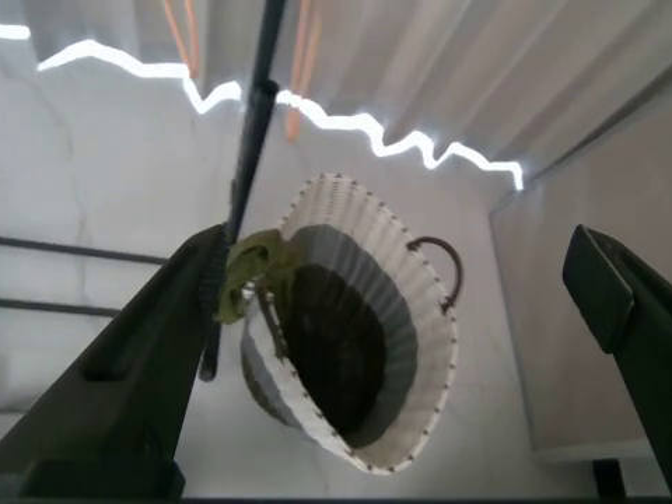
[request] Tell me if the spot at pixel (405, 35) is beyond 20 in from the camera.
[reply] Yes
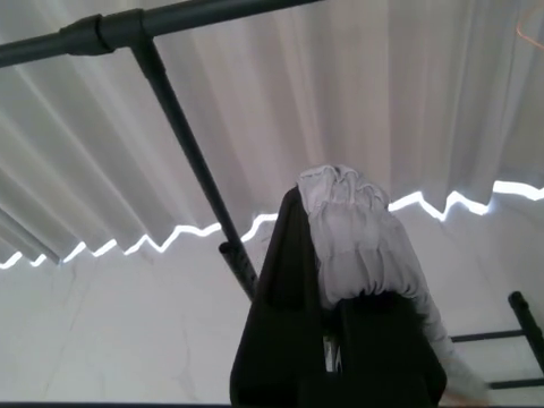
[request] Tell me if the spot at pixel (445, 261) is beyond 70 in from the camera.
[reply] No
